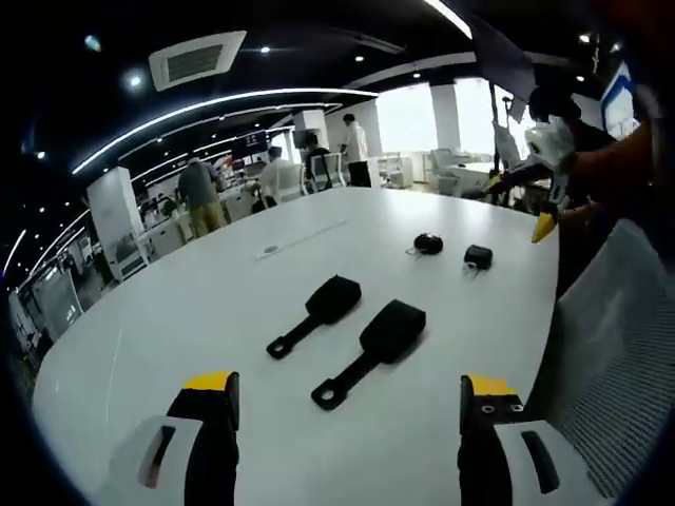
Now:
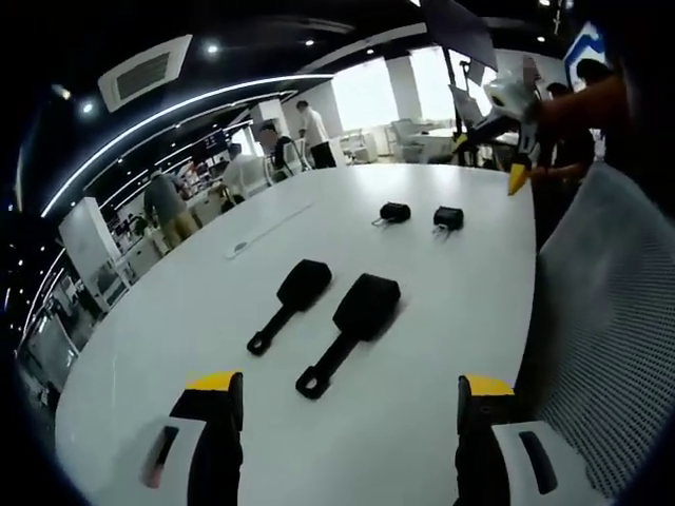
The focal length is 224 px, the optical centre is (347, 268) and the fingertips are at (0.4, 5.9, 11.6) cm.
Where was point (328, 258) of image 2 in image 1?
[360, 278]
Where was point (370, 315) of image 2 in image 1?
[394, 340]
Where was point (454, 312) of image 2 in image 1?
[471, 347]
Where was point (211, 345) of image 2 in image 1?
[230, 340]
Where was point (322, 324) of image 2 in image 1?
[346, 340]
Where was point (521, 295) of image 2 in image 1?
[536, 337]
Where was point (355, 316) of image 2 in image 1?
[381, 339]
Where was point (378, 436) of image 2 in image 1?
[382, 451]
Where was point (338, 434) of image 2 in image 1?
[345, 444]
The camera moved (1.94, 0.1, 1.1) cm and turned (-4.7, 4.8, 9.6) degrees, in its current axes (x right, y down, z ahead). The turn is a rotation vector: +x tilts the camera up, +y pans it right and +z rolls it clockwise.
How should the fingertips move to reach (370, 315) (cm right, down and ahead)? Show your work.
Same point in image 1: (394, 340)
Lens distortion: too large to triangulate
Depth by eye ≈ 22.1 cm
Right of the camera = (x - centre x) × depth / focal length = (370 - 347) × 22.1 / 224 = 2.3 cm
Down from the camera = (y - centre y) × depth / focal length = (315 - 268) × 22.1 / 224 = 4.6 cm
Offset = (right, down, depth) - fingertips = (2.3, 4.6, 22.1) - (0.4, 5.9, 11.6) = (1.9, -1.3, 10.5) cm
Would closing now pinch that exact spot? no
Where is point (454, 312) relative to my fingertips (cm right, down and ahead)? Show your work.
Same point in image 1: (471, 347)
Lens distortion: too large to triangulate
Depth by eye ≈ 22.4 cm
Right of the camera ≈ 11.7 cm
Down from the camera ≈ 4.9 cm
Offset = (right, down, depth) - fingertips = (11.7, 4.9, 22.4) - (0.4, 5.9, 11.6) = (11.3, -1.0, 10.8) cm
Would closing now pinch that exact spot? no
